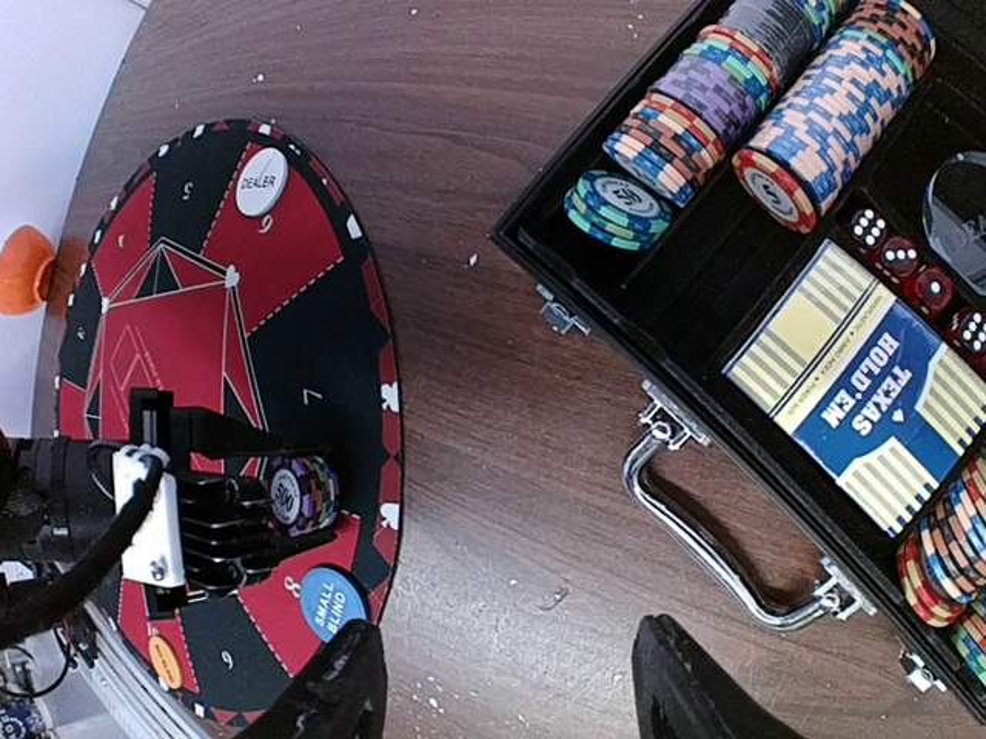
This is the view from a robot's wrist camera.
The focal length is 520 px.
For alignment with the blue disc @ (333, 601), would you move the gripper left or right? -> left
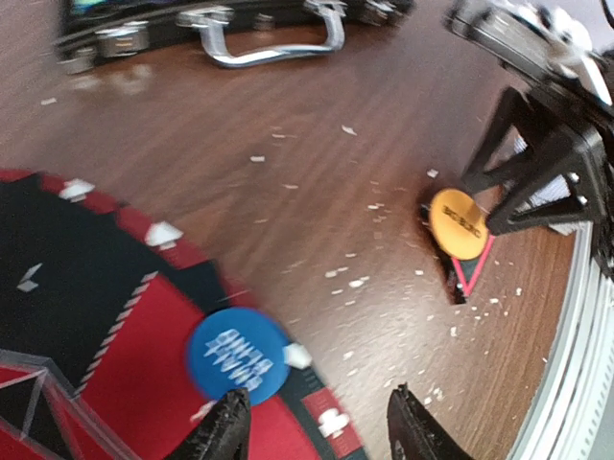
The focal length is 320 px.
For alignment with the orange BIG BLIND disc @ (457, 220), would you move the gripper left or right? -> right
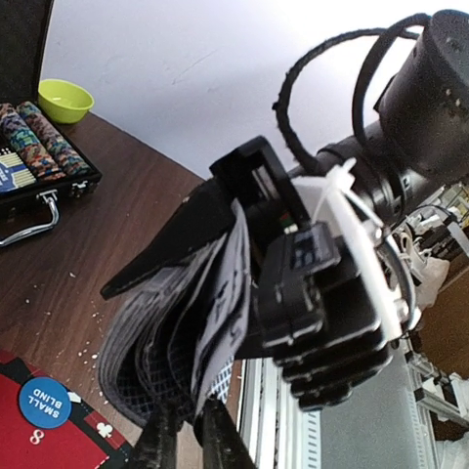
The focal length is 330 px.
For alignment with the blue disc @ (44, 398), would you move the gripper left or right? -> left
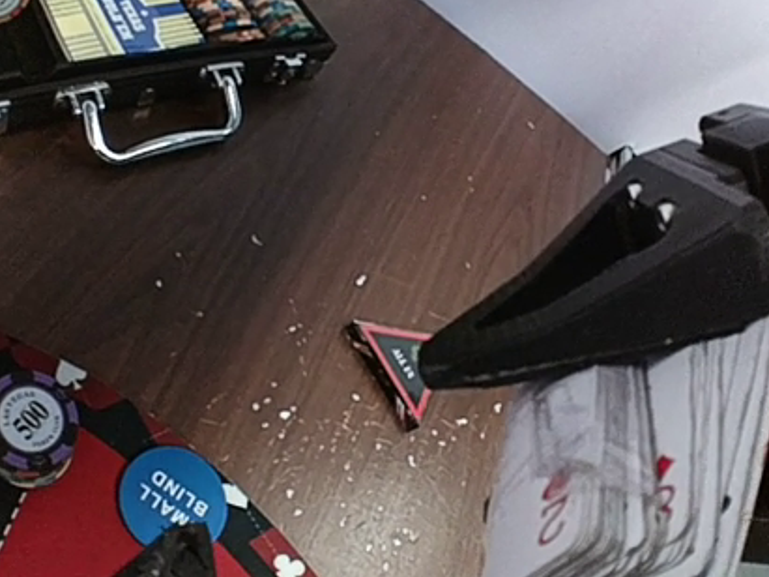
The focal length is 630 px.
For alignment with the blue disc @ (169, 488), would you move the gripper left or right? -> left
